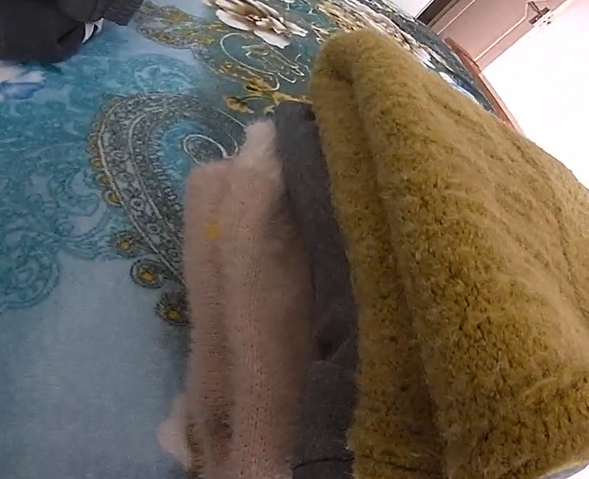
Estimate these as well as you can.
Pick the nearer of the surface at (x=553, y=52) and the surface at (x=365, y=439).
The nearer one is the surface at (x=365, y=439).
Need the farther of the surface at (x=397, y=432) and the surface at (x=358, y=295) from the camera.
The surface at (x=358, y=295), by depth.
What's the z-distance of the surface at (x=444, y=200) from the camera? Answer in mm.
Its depth is about 113 millimetres.
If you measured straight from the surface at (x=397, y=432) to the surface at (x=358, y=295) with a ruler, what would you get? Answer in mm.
They're about 42 millimetres apart.
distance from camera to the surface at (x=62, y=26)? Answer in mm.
The surface at (x=62, y=26) sits about 333 millimetres away.
